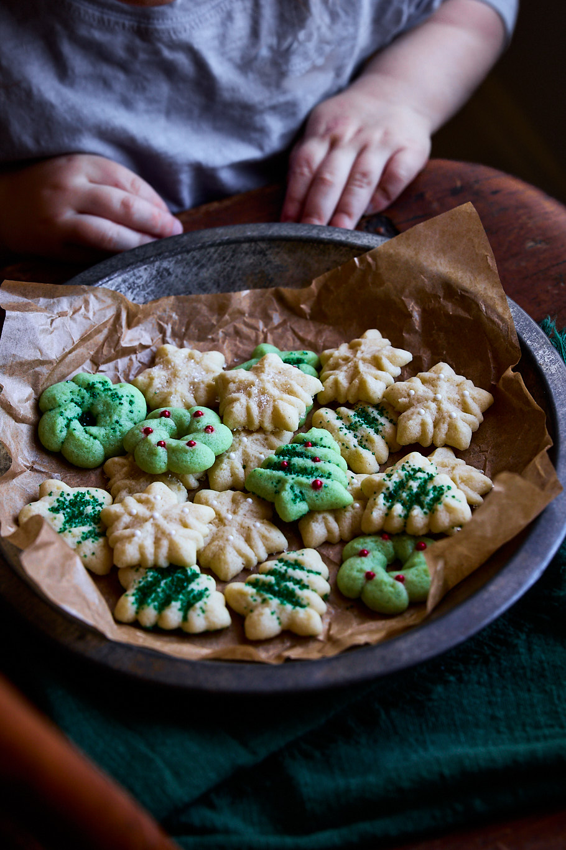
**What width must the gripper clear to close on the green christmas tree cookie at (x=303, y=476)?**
I'd say 0.039m.

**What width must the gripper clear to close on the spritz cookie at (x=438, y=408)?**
I'd say 0.045m.

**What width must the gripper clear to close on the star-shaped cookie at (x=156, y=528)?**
I'd say 0.039m.

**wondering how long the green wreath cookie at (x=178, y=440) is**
It's 0.044m long.

